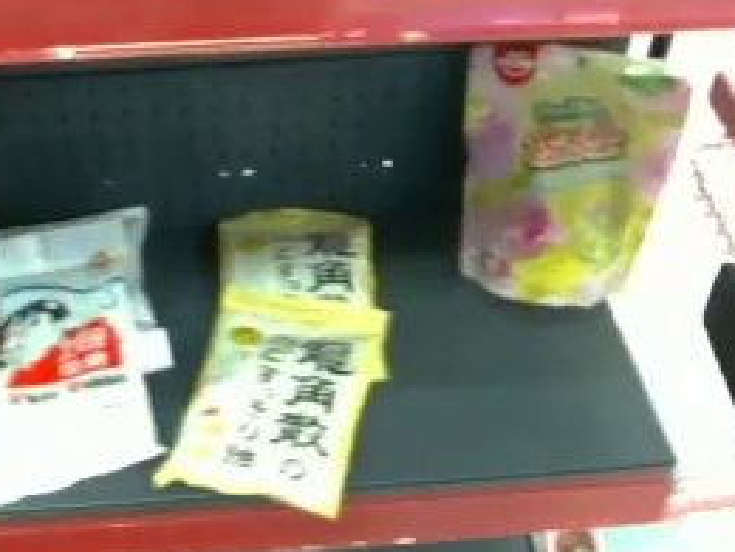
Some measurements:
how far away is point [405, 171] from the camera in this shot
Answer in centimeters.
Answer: In camera coordinates, point [405, 171] has a depth of 83.8 centimeters.
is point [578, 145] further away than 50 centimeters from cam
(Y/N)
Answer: Y
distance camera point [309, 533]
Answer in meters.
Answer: From the viewpoint of this photo, point [309, 533] is 0.659 meters away.
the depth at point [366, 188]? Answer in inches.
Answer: Looking through the camera, point [366, 188] is about 33.2 inches away.
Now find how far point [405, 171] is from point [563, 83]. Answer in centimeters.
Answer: The direct distance between point [563, 83] and point [405, 171] works out to 16.2 centimeters.
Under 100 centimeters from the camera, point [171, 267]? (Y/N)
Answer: Y
